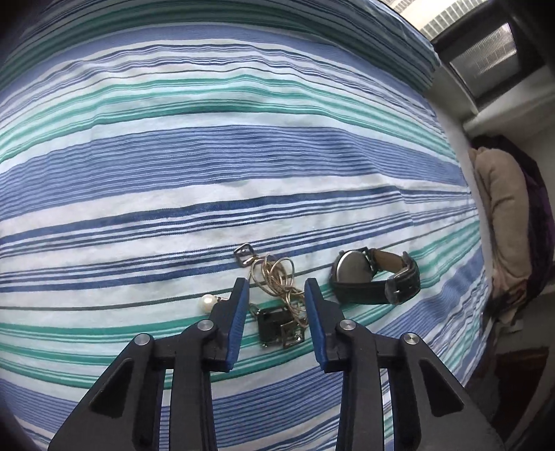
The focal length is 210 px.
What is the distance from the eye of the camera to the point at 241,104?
16.5 cm

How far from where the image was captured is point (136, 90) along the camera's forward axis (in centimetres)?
13.1

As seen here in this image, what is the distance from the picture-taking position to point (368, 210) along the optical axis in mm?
190

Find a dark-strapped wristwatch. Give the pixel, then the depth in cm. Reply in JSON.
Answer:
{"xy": [350, 272], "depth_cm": 16.0}

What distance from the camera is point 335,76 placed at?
0.756ft

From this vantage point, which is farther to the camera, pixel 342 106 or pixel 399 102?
pixel 399 102

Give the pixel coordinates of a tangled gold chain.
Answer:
(274,274)

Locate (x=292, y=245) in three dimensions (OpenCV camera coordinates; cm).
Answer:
(1.3, 1.1, 15.5)

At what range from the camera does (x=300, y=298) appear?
14.4 cm

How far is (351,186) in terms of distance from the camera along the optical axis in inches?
7.40

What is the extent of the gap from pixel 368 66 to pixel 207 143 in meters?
0.36

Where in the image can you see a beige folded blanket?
(503,215)

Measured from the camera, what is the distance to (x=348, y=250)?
164mm

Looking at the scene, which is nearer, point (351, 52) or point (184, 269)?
point (184, 269)

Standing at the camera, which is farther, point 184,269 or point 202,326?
point 184,269

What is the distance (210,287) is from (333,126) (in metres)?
0.19

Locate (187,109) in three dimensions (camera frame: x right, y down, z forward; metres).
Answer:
(-0.073, -0.100, 0.146)

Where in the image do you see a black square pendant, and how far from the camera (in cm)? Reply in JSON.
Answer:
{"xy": [272, 324], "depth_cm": 13.1}

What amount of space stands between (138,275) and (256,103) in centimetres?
17.0

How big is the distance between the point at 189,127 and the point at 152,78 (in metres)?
0.08

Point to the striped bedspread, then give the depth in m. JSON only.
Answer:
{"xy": [243, 156], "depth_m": 0.155}

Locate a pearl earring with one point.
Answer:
(207,302)

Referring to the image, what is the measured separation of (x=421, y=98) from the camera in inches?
14.65
